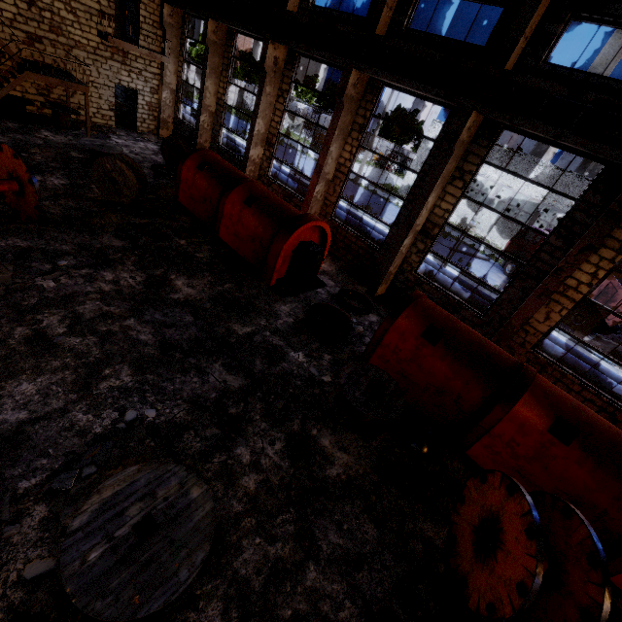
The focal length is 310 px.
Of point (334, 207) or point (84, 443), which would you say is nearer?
point (84, 443)

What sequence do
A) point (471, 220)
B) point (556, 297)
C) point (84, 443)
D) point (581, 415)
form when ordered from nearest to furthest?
1. point (84, 443)
2. point (581, 415)
3. point (556, 297)
4. point (471, 220)

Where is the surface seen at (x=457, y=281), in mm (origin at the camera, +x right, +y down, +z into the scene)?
(6989, -1416, 14859)

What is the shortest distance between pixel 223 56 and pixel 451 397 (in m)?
18.8

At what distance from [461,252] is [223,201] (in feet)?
64.6

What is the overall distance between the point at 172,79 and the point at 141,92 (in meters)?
1.99

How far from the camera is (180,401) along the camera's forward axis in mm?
5891

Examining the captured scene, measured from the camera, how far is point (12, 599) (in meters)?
3.40

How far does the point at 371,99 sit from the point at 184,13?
13.6 metres

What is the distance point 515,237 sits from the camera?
22.6 m

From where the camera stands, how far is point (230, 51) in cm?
1533

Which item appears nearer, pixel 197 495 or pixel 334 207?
pixel 197 495

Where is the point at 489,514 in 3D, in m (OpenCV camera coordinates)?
(2.80, 3.20, 4.89)

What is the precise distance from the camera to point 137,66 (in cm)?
1734

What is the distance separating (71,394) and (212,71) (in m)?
17.2

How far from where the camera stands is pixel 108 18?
15.5 metres

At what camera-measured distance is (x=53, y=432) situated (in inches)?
188

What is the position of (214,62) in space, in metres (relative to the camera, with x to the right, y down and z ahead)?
(-4.86, -12.48, 15.63)

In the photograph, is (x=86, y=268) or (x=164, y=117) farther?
(x=164, y=117)

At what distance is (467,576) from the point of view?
15.8ft

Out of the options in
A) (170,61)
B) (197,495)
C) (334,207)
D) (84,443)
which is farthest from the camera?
(170,61)

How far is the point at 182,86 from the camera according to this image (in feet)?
61.1

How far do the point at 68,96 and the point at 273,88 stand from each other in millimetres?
11058
